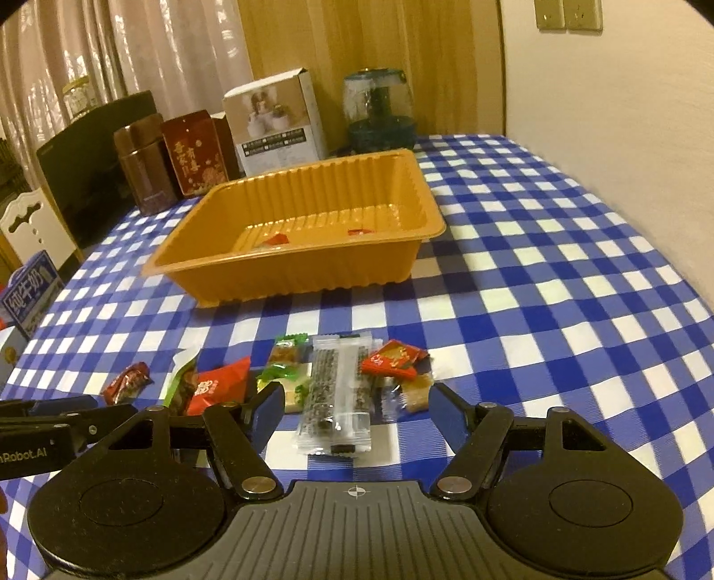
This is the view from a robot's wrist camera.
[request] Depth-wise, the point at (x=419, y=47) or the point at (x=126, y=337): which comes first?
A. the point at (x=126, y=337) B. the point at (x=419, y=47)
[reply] A.
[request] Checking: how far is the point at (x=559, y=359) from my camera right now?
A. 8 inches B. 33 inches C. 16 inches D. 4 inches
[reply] A.
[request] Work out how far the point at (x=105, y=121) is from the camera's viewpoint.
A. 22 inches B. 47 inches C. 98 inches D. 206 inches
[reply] A.
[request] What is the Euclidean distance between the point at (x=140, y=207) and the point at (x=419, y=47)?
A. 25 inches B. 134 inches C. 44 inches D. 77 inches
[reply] A.
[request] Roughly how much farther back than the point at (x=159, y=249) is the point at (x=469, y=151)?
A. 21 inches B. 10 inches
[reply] B.
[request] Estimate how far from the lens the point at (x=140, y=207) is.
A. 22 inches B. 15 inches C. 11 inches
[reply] A.
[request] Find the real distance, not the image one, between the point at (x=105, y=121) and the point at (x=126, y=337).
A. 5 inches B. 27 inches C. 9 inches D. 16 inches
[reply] B.
